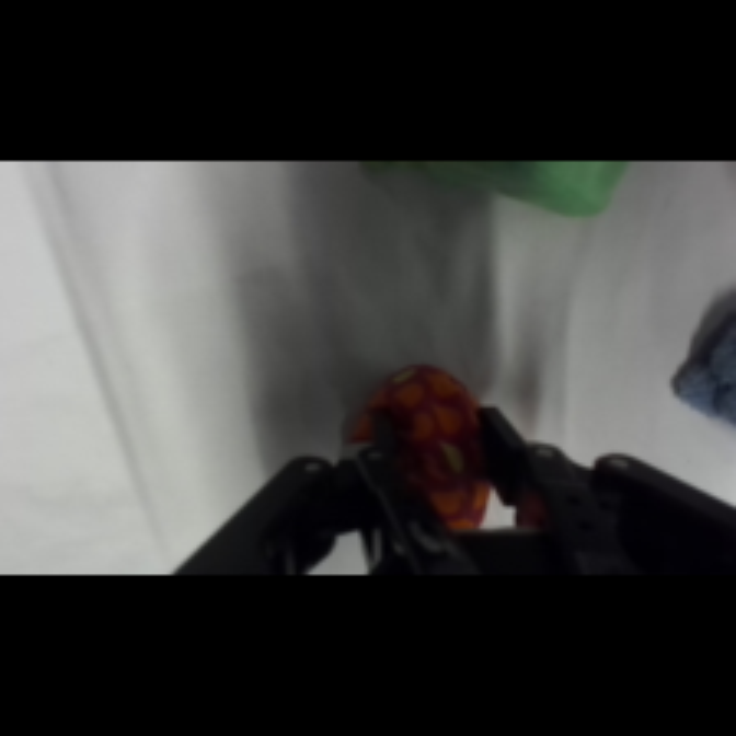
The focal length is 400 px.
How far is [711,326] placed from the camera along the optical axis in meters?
0.172

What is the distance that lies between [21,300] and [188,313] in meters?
0.065

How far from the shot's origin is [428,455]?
0.464ft

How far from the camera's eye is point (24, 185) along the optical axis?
0.480 feet

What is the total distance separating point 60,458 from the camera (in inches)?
7.12

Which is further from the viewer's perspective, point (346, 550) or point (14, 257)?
point (346, 550)

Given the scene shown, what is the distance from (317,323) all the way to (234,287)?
0.117 ft

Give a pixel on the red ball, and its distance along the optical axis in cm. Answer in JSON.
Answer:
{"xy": [432, 445], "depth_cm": 14.2}

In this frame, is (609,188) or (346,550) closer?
(609,188)

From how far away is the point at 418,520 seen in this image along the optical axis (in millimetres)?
84

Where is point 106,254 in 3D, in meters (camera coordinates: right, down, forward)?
(-0.102, -0.046, 0.155)

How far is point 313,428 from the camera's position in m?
0.181

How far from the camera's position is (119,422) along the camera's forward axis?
0.176m

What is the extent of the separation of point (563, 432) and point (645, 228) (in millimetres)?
92

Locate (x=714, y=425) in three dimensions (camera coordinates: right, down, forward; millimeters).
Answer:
(163, 25, 187)

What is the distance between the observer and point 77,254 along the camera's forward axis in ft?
0.506

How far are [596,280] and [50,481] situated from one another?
0.847 ft
